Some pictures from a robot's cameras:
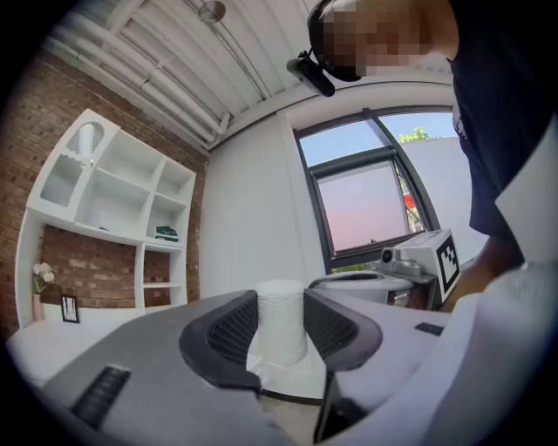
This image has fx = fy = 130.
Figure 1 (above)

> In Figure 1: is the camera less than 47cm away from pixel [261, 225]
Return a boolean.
False
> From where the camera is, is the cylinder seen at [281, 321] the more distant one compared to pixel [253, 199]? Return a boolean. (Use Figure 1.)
False
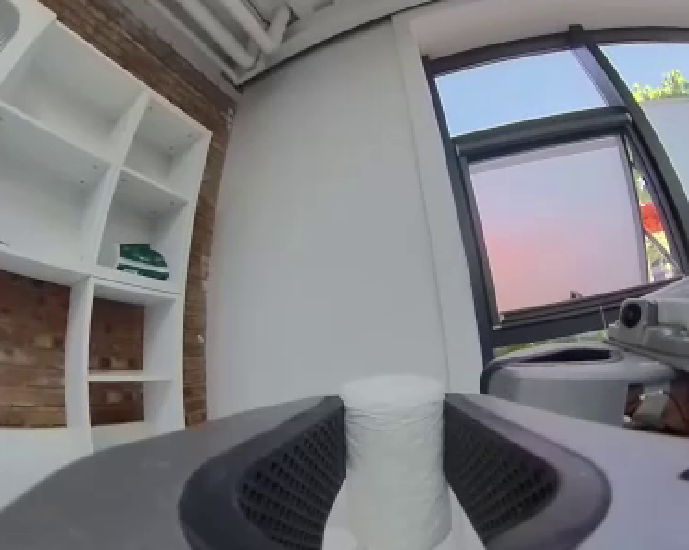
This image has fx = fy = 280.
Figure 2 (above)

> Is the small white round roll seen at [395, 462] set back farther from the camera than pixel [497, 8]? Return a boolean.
False
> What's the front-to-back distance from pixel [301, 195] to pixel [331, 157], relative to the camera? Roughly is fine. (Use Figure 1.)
About 40cm.
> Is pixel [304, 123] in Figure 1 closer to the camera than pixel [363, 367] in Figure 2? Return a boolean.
False
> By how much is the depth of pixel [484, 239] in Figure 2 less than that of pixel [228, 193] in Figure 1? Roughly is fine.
19cm.
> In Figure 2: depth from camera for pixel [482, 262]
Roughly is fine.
About 107cm.
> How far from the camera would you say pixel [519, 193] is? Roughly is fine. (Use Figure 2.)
About 113cm.
